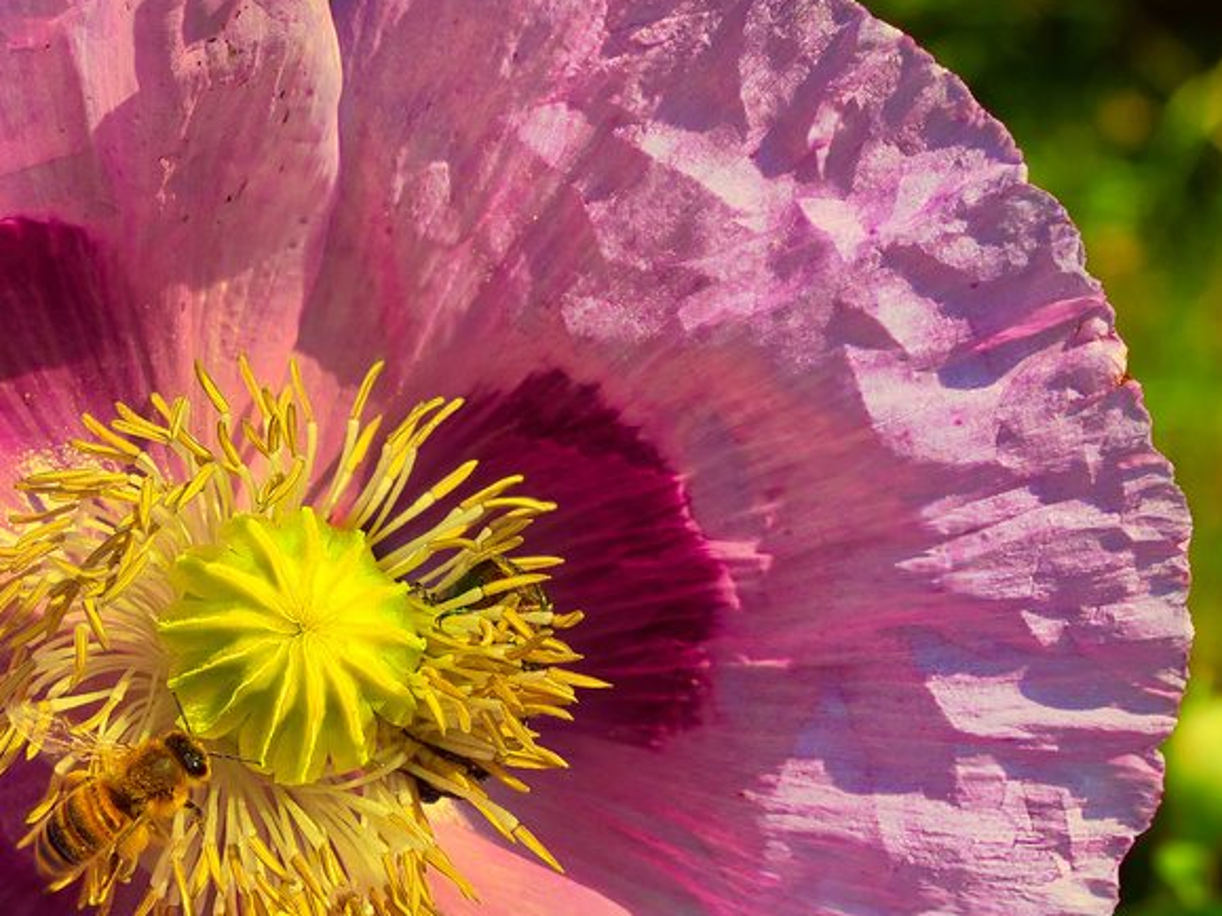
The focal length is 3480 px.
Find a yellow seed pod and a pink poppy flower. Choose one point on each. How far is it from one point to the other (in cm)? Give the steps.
Yellow seed pod: at (292, 644), depth ≈ 21.6 cm
Pink poppy flower: at (404, 699), depth ≈ 22.0 cm
Offset in the image plane ≈ 0.8 cm
Depth offset = 22.0 - 21.6 = 0.4 cm
Distance = √(offset in the image plane² + depth offset²) = √(0.8² + 0.4²) = 0.9 cm
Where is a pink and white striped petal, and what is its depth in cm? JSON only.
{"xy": [777, 461], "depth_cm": 22.0}
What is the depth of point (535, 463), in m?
0.233
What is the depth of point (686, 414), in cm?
22.4
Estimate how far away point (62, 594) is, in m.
0.223
